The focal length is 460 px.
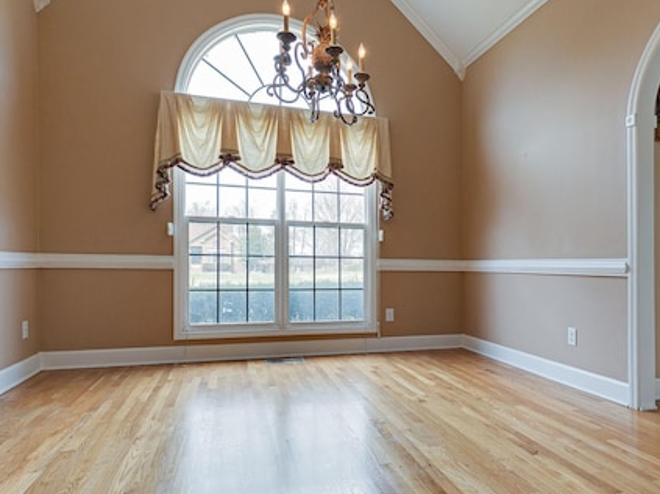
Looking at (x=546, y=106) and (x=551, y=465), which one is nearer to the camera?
(x=551, y=465)

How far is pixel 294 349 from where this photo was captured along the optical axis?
4363mm

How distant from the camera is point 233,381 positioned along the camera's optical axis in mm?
3467

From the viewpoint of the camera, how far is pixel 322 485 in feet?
5.79

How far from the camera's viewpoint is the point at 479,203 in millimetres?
4417

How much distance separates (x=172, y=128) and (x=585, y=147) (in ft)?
10.7

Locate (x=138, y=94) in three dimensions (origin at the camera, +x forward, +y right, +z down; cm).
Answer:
(420, -159, -128)

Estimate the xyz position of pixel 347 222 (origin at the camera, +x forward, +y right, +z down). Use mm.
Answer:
(4595, 190, -235)

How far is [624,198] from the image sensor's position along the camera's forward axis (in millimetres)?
2714

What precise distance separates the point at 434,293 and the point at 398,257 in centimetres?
54

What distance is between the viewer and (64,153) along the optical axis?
4.06 m

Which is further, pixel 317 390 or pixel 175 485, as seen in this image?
pixel 317 390

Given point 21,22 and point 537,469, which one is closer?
point 537,469

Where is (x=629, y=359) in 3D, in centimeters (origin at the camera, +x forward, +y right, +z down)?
(262, 184, 69)

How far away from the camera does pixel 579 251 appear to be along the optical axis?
307 cm

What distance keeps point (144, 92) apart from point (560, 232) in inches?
141

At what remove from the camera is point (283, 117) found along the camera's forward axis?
14.2 ft

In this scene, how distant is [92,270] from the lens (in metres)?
4.07

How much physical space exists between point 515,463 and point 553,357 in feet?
5.47

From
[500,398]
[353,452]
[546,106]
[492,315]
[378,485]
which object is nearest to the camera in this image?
[378,485]

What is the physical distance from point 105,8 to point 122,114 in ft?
2.85

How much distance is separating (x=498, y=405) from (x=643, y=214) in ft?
4.78

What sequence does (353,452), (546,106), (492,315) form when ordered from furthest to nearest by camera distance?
(492,315), (546,106), (353,452)
